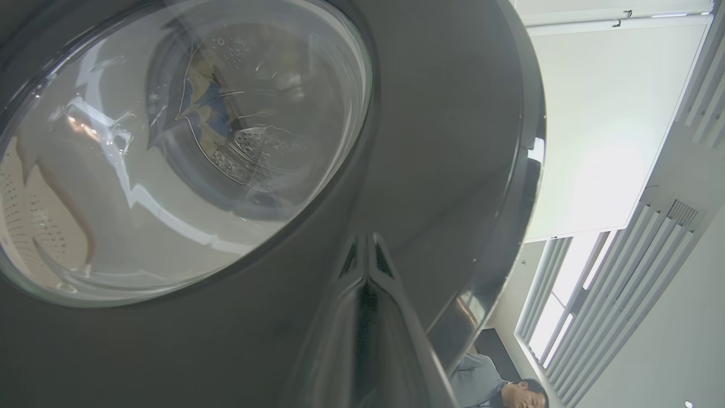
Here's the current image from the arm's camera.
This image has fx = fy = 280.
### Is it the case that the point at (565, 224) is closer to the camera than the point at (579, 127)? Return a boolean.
False

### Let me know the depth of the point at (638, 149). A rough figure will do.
Roughly 1.05 m from the viewpoint.

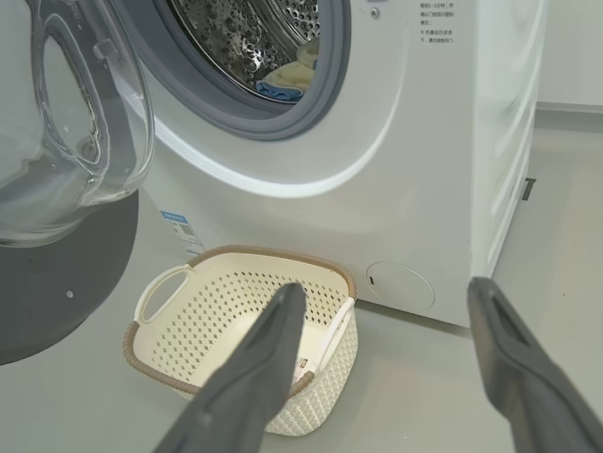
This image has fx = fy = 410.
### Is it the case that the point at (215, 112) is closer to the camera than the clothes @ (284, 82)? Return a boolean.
True

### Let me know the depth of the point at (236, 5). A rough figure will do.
Roughly 0.69 m from the viewpoint.

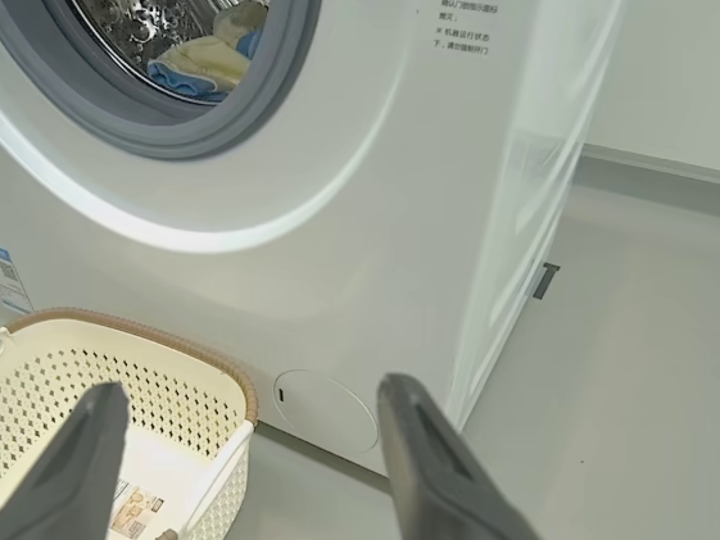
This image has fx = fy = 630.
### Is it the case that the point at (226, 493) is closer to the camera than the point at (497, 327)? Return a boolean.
True

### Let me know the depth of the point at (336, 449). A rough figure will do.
Roughly 0.61 m from the viewpoint.

